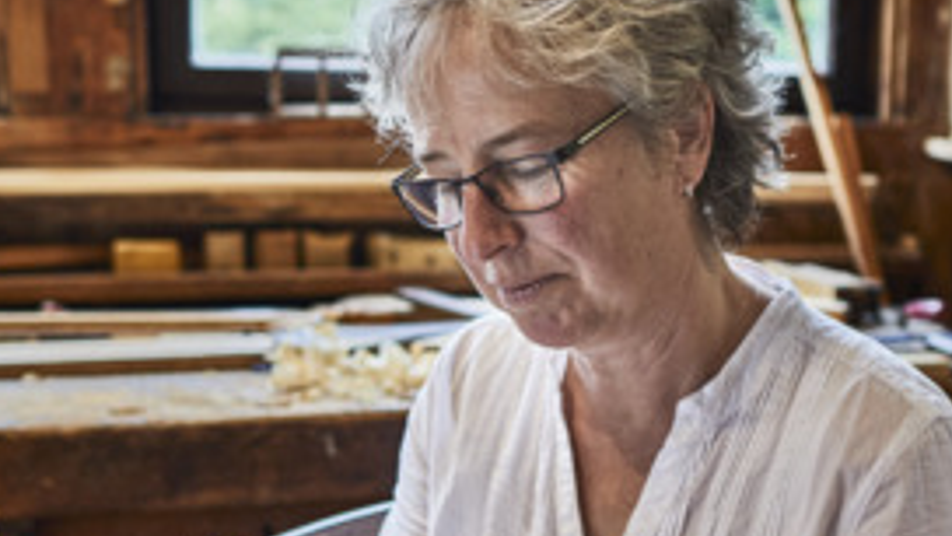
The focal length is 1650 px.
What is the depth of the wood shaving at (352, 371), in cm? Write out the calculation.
Edge pixels: (267, 361), (432, 365)
True size: about 26.7 cm
Size in pixels = sqrt((432 - 267)^2 + (365 - 361)^2) = 165 px
Distance from the camera = focal length * true size / size in pixels = 1650 * 26.7 / 165 = 267.0 cm
